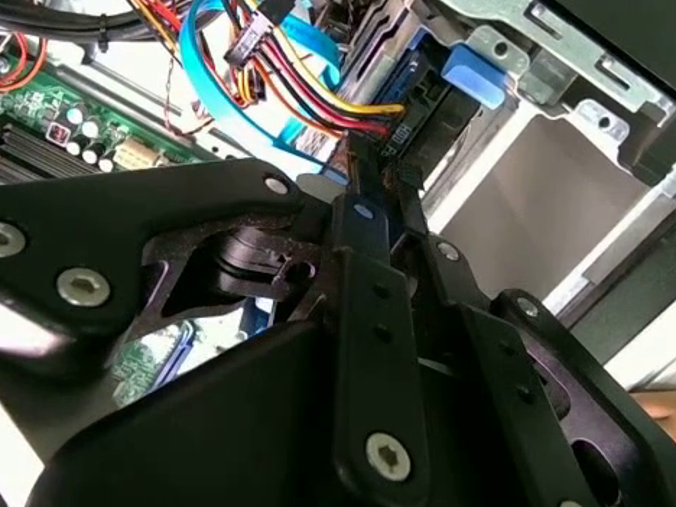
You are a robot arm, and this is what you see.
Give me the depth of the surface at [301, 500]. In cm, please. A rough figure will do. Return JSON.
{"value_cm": 7}

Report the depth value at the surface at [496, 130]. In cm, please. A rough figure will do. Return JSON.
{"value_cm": 16}

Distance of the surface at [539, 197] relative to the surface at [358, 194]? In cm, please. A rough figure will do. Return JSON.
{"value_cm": 14}

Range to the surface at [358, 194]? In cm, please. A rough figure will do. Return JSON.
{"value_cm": 13}

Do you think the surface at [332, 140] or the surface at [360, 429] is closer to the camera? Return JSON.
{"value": "surface at [360, 429]"}

